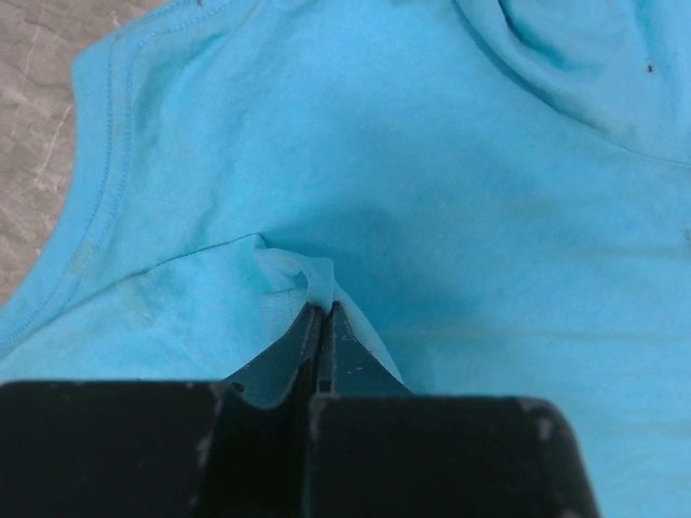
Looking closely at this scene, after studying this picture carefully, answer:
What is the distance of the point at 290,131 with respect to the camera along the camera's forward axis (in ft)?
0.588

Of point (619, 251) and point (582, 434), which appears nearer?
point (619, 251)

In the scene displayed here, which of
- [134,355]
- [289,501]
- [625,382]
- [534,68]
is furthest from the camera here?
[625,382]

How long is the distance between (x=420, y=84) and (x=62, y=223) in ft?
0.540

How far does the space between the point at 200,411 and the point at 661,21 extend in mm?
228

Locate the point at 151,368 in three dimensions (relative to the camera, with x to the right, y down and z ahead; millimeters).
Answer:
(-95, 53, 208)

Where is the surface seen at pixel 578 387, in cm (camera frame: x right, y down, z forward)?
(13.3, 7.2, 23.7)

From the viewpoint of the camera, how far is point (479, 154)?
18.9 centimetres

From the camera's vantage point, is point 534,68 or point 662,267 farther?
point 662,267

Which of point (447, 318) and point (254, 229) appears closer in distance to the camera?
point (254, 229)

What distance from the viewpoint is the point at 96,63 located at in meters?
0.155

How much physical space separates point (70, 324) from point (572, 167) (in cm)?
24.2

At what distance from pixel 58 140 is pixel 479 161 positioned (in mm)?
182

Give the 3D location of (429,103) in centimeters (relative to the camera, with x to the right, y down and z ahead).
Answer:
(3.6, -6.8, 18.0)

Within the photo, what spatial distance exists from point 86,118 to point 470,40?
0.158 meters

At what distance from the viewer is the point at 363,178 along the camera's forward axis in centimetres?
18.9

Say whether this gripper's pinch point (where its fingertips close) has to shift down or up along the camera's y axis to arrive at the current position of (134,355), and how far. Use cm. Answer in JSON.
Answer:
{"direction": "down", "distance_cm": 2.8}

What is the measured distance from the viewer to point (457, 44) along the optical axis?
0.172 m

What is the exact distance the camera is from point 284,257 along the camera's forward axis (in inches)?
7.11

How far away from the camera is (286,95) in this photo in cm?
17.4

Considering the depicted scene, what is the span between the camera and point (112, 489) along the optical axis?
0.096 ft

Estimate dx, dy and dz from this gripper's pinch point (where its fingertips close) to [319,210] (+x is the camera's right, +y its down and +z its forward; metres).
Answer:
(-0.005, -0.041, 0.043)

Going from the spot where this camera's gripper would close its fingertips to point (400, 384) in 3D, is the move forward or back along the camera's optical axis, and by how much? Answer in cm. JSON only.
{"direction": "back", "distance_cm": 7.1}

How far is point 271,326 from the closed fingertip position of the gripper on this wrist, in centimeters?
4.2

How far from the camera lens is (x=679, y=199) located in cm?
20.1

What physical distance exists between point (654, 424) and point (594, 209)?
0.487ft

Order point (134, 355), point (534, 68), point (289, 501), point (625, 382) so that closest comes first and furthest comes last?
point (289, 501)
point (534, 68)
point (134, 355)
point (625, 382)
